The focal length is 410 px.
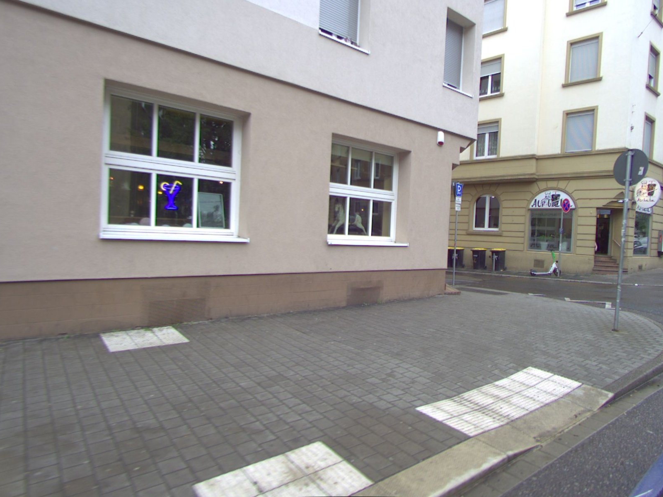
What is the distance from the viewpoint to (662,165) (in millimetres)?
19615

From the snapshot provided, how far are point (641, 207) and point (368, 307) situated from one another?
17.4 m

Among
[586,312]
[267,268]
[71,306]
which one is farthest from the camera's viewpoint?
[586,312]

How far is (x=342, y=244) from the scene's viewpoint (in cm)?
797

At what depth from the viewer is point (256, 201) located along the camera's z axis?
686 centimetres

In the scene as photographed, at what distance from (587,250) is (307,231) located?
15.9m

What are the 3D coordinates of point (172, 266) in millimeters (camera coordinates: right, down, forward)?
(-2330, 258, 6169)

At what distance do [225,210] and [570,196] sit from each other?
17.2 meters

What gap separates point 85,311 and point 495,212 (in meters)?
24.4

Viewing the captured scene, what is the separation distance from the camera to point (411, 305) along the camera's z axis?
805 centimetres

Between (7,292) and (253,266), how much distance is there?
3.14 m

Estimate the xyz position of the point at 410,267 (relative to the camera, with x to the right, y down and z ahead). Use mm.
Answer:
(1760, 409, 9117)

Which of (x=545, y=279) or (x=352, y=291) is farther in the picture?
(x=545, y=279)

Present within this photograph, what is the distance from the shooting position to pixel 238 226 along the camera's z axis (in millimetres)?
7076

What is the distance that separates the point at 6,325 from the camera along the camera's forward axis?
16.7 ft

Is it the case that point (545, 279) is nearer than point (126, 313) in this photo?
No

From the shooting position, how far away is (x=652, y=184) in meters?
17.0

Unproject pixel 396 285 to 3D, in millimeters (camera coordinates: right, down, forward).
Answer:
(1421, 771, 8887)

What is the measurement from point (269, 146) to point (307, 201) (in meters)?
1.15

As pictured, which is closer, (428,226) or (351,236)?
(351,236)

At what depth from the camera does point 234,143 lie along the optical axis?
700cm

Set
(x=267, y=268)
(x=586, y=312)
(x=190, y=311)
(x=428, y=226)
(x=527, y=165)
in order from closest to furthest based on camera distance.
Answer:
(x=190, y=311)
(x=267, y=268)
(x=586, y=312)
(x=428, y=226)
(x=527, y=165)

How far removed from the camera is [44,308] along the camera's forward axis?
530cm
